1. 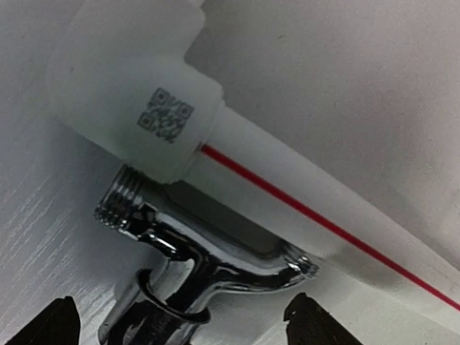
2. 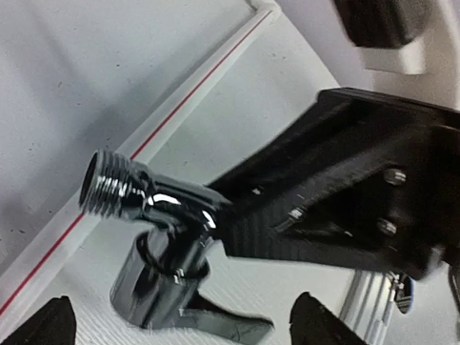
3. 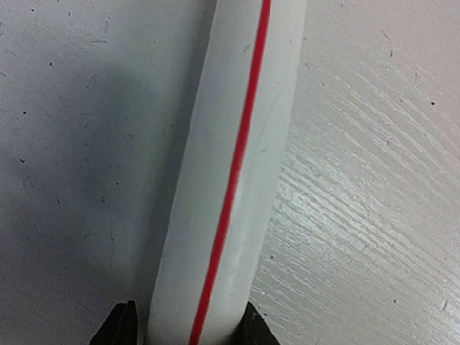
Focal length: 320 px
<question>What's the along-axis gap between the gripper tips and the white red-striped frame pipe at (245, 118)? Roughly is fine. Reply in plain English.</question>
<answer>The forward offset of the white red-striped frame pipe at (245, 118) from the gripper's fingertips along the approach axis is 2cm.</answer>
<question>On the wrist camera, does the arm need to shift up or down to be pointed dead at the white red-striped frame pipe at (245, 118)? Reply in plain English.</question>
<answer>Going by the hand-eye camera, the hand must shift toward the white red-striped frame pipe at (245, 118) up.</answer>
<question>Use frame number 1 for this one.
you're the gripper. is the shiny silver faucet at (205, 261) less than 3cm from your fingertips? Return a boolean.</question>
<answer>True</answer>
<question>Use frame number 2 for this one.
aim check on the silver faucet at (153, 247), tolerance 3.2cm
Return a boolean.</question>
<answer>True</answer>
